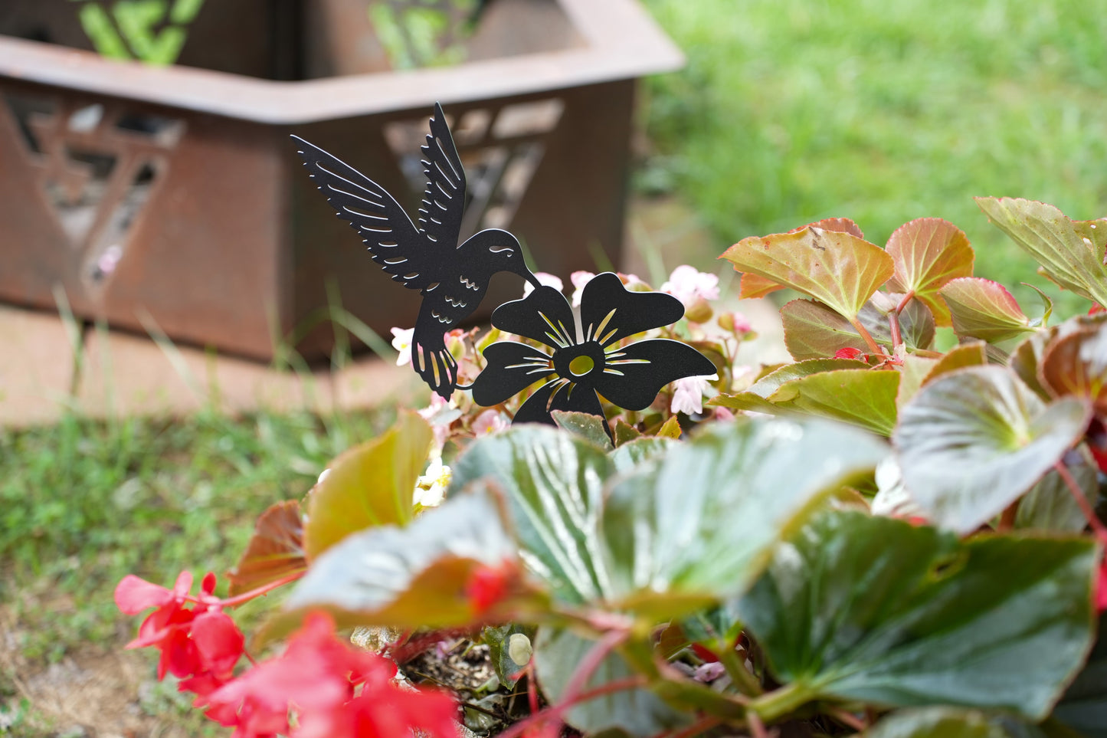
- Looking at this photo, is the black metal hummingbird silhouette located at <423, 243> or the green begonia leaf located at <662, 506> farther from where the picture was taken?
= black metal hummingbird silhouette
- Looking at this photo, what's the depth of the hummingbird garden stake located at <532, 316>, in m?
= 0.689
- Can you estimate how far the spot at <316, 628> is from the black metal flower silhouette located at <586, 350>, in m?
= 0.254
- How far is the hummingbird wing located at <375, 218> from me, looking through this camera, in m?
= 0.674
- Which is closest to the camera between the spot at <643, 574> and the red begonia flower located at <184, 630>?
= spot at <643, 574>
- Out of the spot at <1035, 554> and the black metal flower silhouette located at <586, 350>, which one is the farther away?
= black metal flower silhouette located at <586, 350>
- What depth would a depth sensor at the camera report for the spot at <555, 558>, in m?
= 0.522
